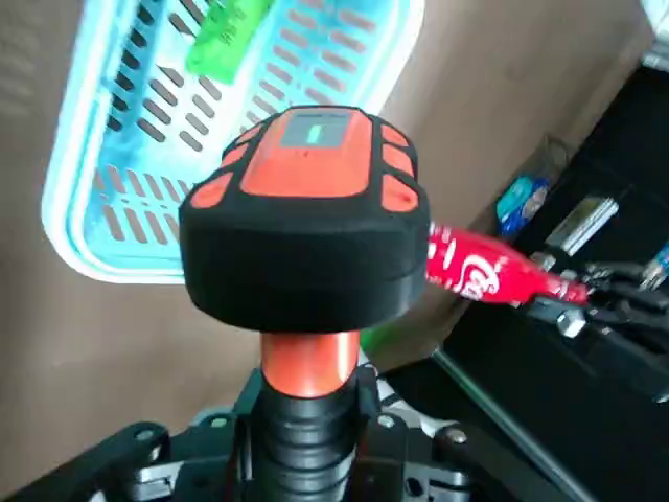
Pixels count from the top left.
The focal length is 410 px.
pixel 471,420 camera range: 54 in
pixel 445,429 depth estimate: 4 in
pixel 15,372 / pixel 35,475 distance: 10 in
